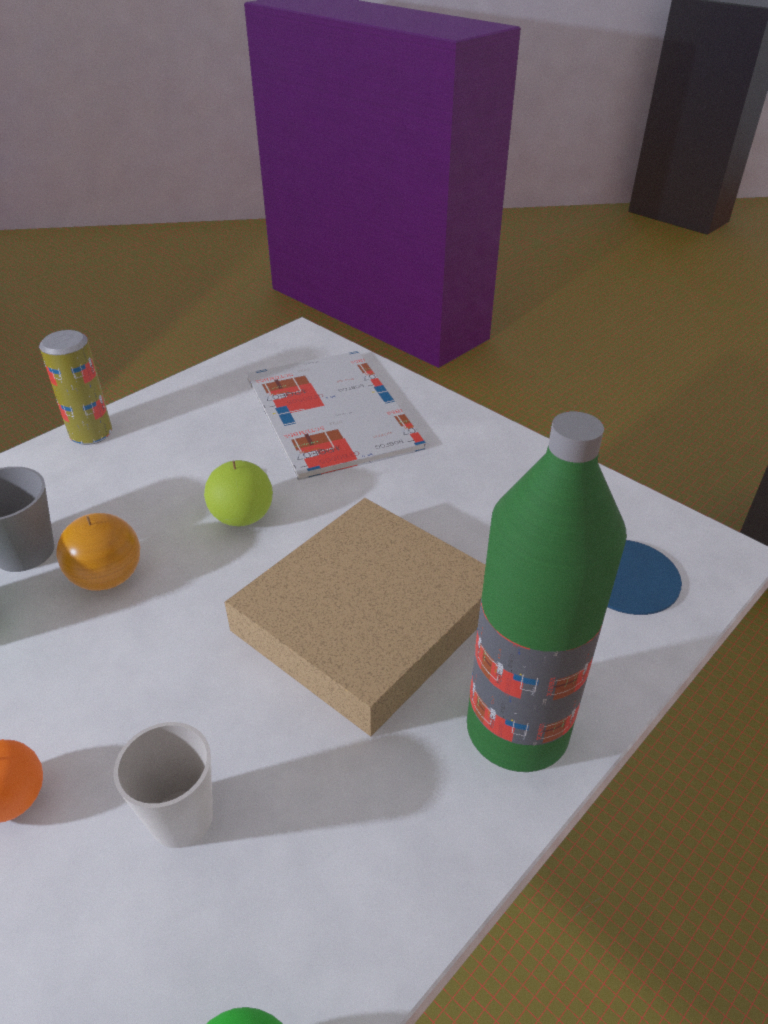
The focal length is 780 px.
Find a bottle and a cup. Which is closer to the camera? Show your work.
Bottle: pixel (544, 600), depth ≈ 49.8 cm
Cup: pixel (165, 777), depth ≈ 60.0 cm
Depths: 49.8 < 60.0
Closer: bottle
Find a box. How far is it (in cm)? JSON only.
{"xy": [362, 611], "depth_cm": 70.6}
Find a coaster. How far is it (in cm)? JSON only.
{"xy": [644, 581], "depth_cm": 78.7}
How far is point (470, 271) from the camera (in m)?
2.247
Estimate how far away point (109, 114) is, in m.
2.953
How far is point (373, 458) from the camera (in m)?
0.940
